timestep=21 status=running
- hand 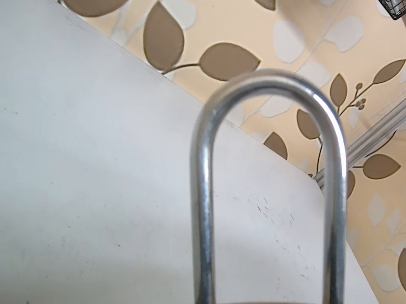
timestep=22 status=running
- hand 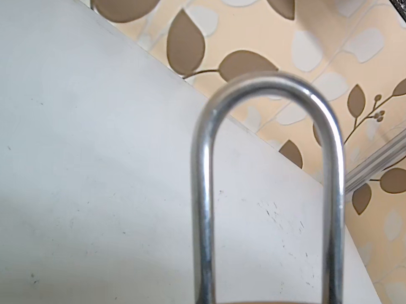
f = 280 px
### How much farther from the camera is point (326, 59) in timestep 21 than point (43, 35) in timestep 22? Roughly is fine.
20 cm.

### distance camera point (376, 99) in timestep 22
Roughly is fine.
59 cm.

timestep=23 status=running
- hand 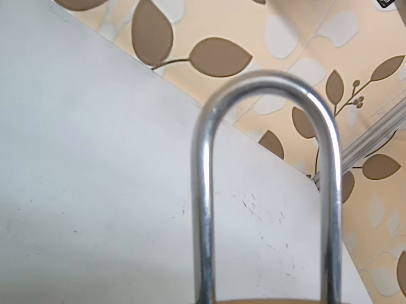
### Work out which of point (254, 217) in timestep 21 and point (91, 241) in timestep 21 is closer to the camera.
Point (91, 241) in timestep 21.

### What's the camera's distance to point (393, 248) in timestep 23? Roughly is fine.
54 cm.

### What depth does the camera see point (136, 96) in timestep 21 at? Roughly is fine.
41 cm.

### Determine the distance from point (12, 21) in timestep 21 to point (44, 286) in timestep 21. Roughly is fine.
27 cm.

